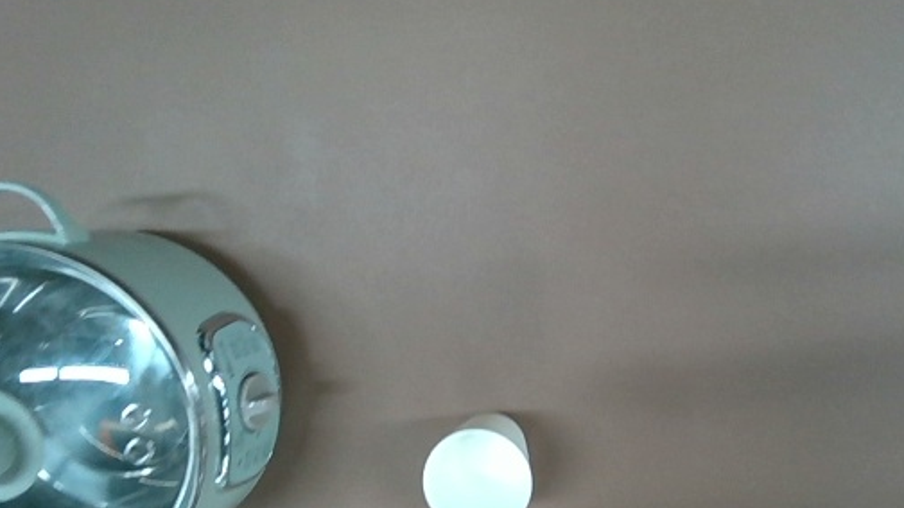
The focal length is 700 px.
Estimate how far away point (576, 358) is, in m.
0.556
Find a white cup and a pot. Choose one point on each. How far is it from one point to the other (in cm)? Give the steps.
White cup: pixel (476, 474), depth ≈ 48.7 cm
Pot: pixel (121, 367), depth ≈ 51.7 cm
Offset across the image ≈ 27.9 cm
Depth offset = 51.7 − 48.7 = 3.0 cm
Distance = √(offset across the image² + depth offset²) = √(27.9² + 3.0²) = 28.1 cm
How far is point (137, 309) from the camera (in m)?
0.423
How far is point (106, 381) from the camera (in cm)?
52.0
